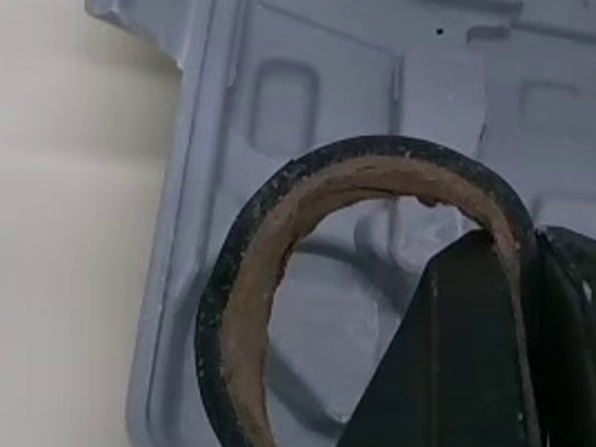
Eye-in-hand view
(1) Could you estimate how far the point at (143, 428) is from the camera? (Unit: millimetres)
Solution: 144
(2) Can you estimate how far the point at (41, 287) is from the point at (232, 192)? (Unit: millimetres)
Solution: 40
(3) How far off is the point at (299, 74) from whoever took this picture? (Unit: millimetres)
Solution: 194
